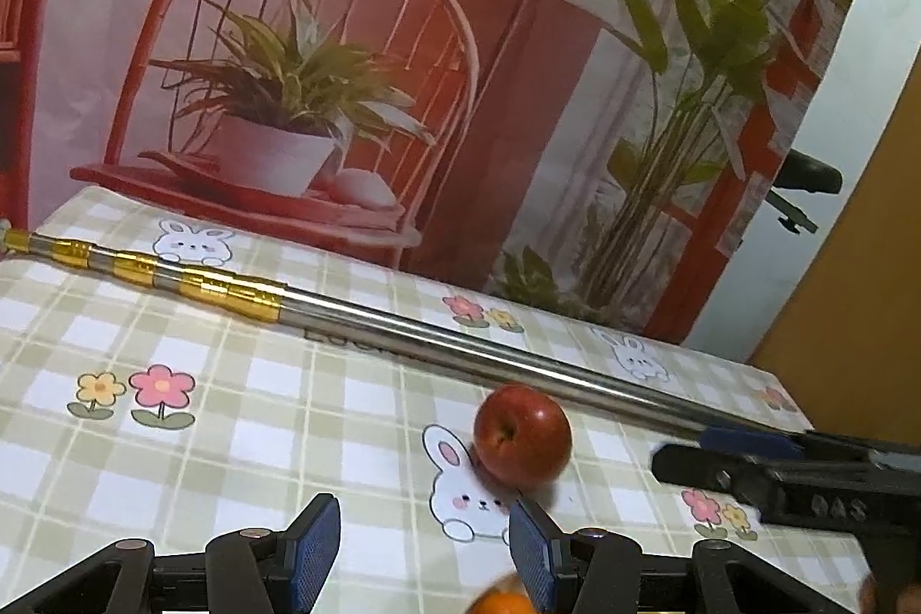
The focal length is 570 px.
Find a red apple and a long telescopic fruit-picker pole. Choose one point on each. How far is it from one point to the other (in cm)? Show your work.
Red apple: pixel (523, 436), depth ≈ 33.3 cm
Long telescopic fruit-picker pole: pixel (402, 325), depth ≈ 42.3 cm
Offset in the image plane ≈ 10.5 cm
Depth offset = 42.3 − 33.3 = 9.0 cm
Distance = √(offset in the image plane² + depth offset²) = √(10.5² + 9.0²) = 13.8 cm
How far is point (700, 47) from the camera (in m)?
0.597
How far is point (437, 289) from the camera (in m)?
0.554
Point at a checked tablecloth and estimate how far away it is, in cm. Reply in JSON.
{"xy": [221, 408], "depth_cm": 32.8}
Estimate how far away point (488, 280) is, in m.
0.794
